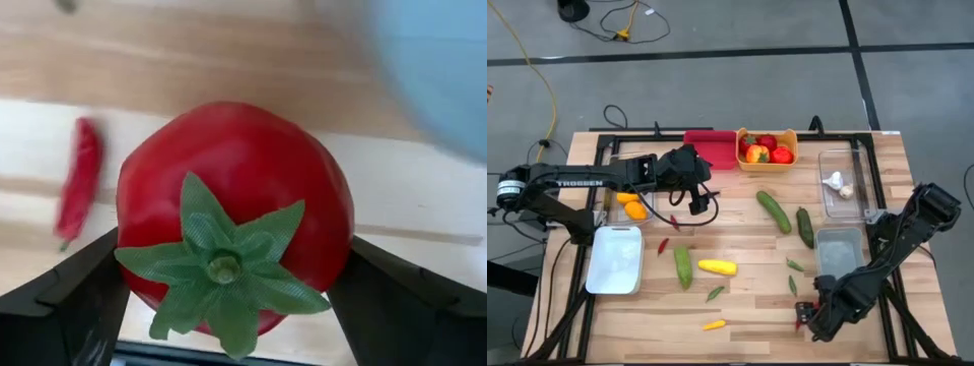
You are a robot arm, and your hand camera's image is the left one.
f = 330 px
[INFO] the small red chili @ (77, 180) physical width: 12 mm
[INFO] distance between the small red chili @ (77, 180) and the red tomato @ (233, 207): 84 mm
[INFO] the red tomato @ (233, 207) distance from viewpoint: 73 mm
[INFO] the small red chili @ (77, 180) distance from viewpoint: 135 mm
